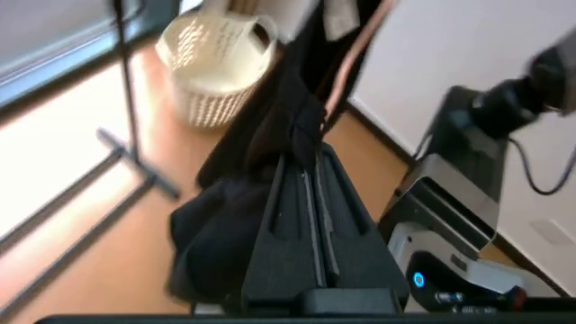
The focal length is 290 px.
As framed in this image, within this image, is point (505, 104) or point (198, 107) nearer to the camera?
point (505, 104)

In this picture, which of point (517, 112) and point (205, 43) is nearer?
point (517, 112)

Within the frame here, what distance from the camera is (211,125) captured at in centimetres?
127.1

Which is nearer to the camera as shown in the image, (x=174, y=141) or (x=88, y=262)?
(x=88, y=262)

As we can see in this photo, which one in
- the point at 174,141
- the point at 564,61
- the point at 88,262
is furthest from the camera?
the point at 174,141

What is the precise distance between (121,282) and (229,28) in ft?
3.416

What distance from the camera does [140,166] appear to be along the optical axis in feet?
3.679

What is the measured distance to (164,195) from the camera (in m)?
1.139

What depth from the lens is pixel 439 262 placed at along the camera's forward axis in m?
0.398

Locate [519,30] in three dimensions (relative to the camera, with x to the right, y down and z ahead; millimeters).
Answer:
(809, -449, 991)

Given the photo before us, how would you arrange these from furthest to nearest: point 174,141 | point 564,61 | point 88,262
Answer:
point 174,141 > point 88,262 > point 564,61

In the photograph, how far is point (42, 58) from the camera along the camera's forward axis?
1104 millimetres

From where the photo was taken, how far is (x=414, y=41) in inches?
47.50

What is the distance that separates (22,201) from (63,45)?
0.623 metres

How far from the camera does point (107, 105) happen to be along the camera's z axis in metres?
1.183

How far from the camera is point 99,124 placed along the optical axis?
1143 millimetres

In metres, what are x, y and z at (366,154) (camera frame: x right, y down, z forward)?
(0.451, -0.037, 1.600)

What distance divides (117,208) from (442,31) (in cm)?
139.6

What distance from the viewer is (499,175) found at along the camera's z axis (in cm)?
50.3

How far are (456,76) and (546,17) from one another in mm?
322

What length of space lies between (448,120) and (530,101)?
0.382 ft

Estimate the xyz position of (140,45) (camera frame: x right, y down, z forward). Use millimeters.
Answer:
(-672, -541, 1359)

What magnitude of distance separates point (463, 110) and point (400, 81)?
0.908 m
